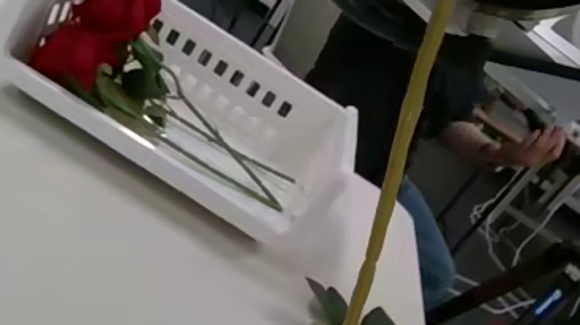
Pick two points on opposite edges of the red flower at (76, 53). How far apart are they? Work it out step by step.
Physical size ~ 5.8 cm
Opposite edges: (62, 82), (88, 32)
Size in the image = sqrt((88 - 62)**2 + (82 - 32)**2) = 56 px
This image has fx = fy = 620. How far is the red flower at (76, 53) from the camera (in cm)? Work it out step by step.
Distance = focal length * physical size / size in the image = 620 * 5.8 / 56 = 64.2 cm
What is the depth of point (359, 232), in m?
0.81
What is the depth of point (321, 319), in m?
0.59
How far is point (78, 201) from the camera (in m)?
0.53
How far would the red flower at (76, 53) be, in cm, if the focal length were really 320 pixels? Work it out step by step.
Distance = focal length * physical size / size in the image = 320 * 5.8 / 56 = 33.1 cm
